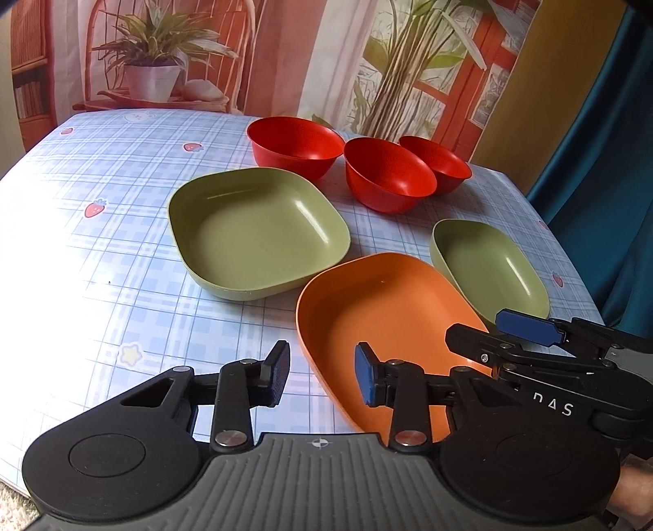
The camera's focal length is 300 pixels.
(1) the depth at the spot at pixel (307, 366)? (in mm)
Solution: 202
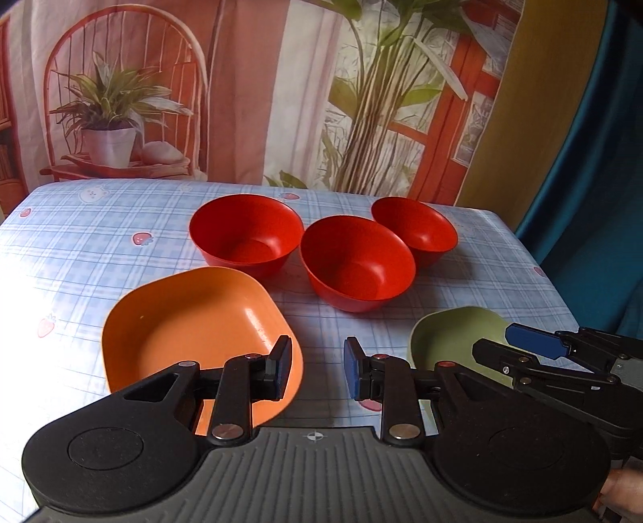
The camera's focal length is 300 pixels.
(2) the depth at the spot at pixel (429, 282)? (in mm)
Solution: 342
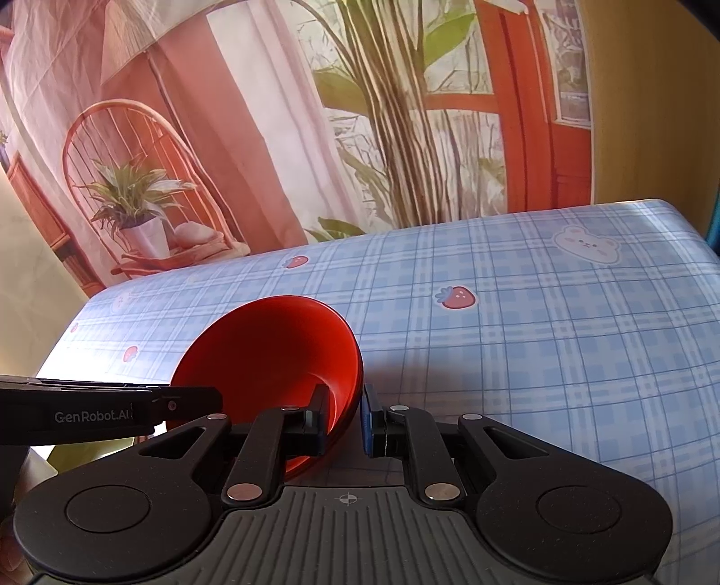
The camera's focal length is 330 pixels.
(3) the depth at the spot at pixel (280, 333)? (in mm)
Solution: 197
